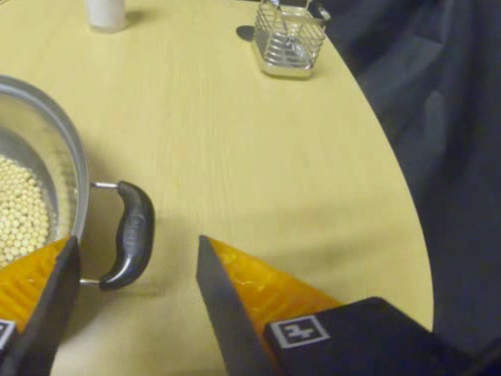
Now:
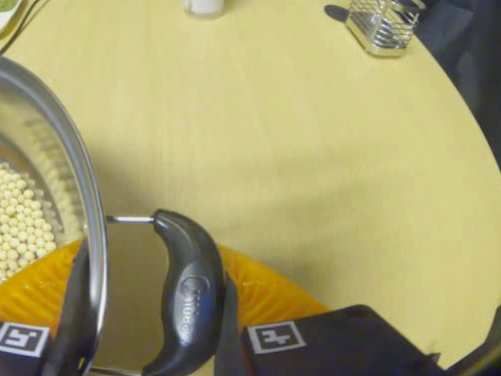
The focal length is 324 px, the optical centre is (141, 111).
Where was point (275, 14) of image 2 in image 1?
[176, 31]
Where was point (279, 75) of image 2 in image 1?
[140, 83]
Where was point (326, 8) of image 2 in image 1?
[238, 29]
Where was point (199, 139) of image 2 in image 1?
hidden
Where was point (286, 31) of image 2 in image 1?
[176, 46]
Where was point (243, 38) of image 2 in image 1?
[127, 50]
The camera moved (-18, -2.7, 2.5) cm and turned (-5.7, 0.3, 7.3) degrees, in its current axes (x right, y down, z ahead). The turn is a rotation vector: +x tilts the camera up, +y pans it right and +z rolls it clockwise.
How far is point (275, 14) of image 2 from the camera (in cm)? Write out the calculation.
Same point in image 1: (176, 31)
Lens distortion: too large to triangulate
Depth ≈ 46.1 cm
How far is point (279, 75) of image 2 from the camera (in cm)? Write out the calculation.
Same point in image 1: (140, 83)
Lens distortion: too large to triangulate
Depth ≈ 37.2 cm
